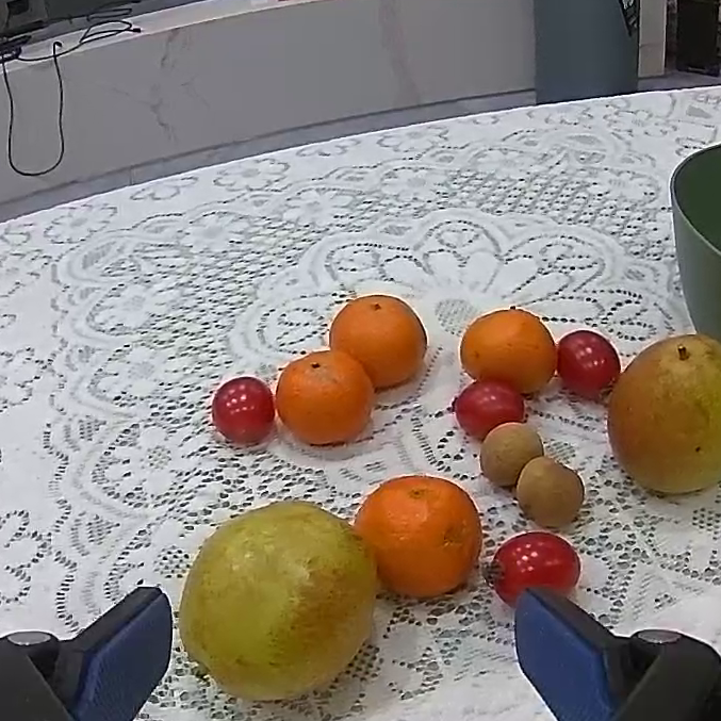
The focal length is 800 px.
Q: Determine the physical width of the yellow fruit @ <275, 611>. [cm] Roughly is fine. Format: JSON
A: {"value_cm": 7}
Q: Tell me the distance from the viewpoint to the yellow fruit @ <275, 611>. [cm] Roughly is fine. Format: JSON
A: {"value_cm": 24}
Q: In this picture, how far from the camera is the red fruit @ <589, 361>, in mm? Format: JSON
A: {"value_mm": 362}
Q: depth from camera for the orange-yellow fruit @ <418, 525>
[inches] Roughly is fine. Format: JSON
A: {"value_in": 11}
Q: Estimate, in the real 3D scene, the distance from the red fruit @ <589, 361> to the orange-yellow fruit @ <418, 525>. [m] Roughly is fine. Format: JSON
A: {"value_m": 0.14}
